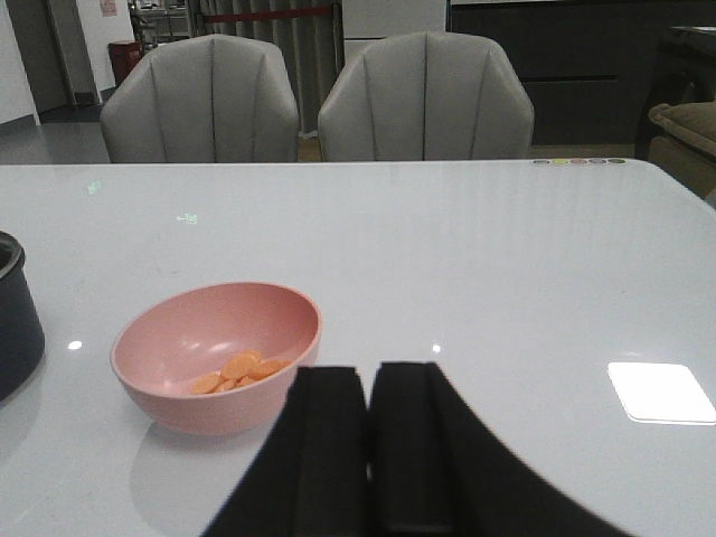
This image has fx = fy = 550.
**Work out how far the surface at (213, 214) is from the camera's viewpoint. Tell me briefly.**
Looks like 72.4cm.

**I want to know how far the surface at (387, 339) is from the camera. Tell me briefly.**
Around 44.9cm.

**In three-dimensional space, how far apart are the surface at (387, 339) and the surface at (479, 347)? Answer in a sentence.**
The distance is about 7.3cm.

**Is the surface at (138, 396) located more distant from the camera compared to the surface at (96, 377)?**
nope

**Estimate the camera's range to the surface at (465, 123). Tell me briefly.**
120.3cm, roughly.

**So how far away from us is the surface at (45, 250) in this picture? Tell me briefly.**
Maybe 64.4cm.

**The surface at (479, 347) — depth? Answer in a sentence.**
The camera is 43.5cm from the surface at (479, 347).

